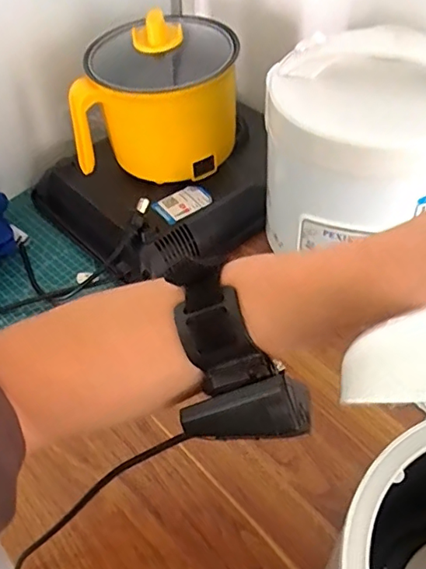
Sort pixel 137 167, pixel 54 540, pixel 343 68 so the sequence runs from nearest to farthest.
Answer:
pixel 54 540 < pixel 343 68 < pixel 137 167

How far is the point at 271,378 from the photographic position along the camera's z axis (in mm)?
266

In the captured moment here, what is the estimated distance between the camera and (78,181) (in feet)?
2.35

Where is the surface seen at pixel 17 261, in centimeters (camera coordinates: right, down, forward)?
(-25.1, -2.8, 67.1)

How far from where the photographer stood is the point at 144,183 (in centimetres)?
68.6

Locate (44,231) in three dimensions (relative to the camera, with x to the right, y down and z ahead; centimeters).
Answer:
(-22.3, -6.7, 69.8)

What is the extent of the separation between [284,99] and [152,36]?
0.17m

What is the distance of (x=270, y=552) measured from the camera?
1.321 feet

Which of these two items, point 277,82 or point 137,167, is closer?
point 277,82

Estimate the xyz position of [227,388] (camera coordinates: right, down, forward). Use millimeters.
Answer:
(8, 57, 277)

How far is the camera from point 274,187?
1.944ft

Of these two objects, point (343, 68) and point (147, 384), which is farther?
point (343, 68)

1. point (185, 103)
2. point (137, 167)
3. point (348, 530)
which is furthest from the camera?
point (137, 167)

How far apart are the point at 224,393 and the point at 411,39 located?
37.2 centimetres

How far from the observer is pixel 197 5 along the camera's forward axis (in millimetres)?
779

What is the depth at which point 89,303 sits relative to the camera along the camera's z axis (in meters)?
0.30

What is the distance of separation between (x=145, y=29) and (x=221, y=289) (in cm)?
43.2

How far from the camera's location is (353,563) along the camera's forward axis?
0.24 meters

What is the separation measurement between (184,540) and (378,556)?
0.16 m

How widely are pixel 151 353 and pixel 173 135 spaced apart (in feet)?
1.25

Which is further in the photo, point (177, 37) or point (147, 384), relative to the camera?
point (177, 37)

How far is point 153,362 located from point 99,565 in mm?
238

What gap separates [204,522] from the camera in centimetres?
42.5
